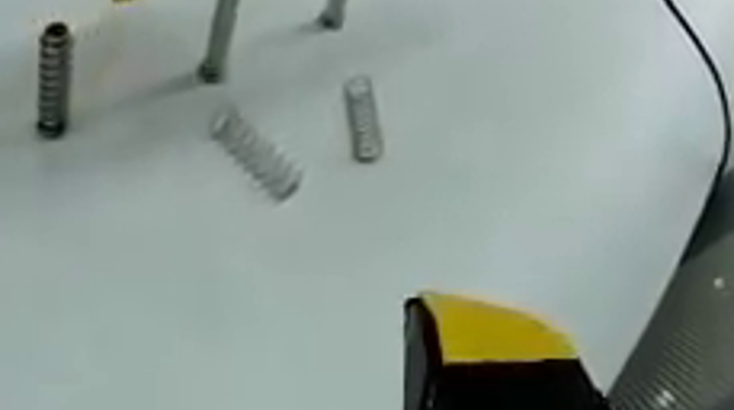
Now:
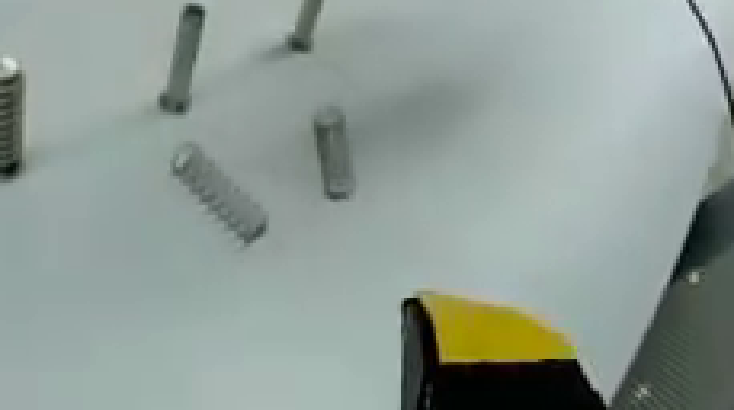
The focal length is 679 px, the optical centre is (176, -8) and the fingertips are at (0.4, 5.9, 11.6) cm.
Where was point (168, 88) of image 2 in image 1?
[206, 58]
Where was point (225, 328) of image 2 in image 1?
[258, 280]
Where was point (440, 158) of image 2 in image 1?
[467, 125]
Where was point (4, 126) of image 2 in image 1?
[53, 86]
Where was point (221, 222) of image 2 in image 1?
[256, 182]
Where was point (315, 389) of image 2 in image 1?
[333, 357]
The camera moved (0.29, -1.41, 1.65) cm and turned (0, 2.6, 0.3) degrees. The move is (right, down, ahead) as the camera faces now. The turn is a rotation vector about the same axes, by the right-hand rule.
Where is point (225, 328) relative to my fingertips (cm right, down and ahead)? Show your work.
Match in image 1: (258, 280)
Lens distortion: too large to triangulate
Estimated depth ≈ 23.7 cm
Right of the camera ≈ 1.9 cm
Down from the camera ≈ 12.9 cm
Offset = (right, down, depth) - fingertips = (1.9, 12.9, 23.7) - (0.4, 5.9, 11.6) = (1.5, 7.0, 12.1) cm
Between the fingers? no
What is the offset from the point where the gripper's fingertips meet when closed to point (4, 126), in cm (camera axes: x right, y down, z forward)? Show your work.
Match in image 1: (53, 86)
Lens distortion: too large to triangulate
Estimated depth ≈ 26.9 cm
Right of the camera ≈ -7.1 cm
Down from the camera ≈ 5.5 cm
Offset = (right, down, depth) - fingertips = (-7.1, 5.5, 26.9) - (0.4, 5.9, 11.6) = (-7.5, -0.4, 15.3) cm
Between the fingers? no
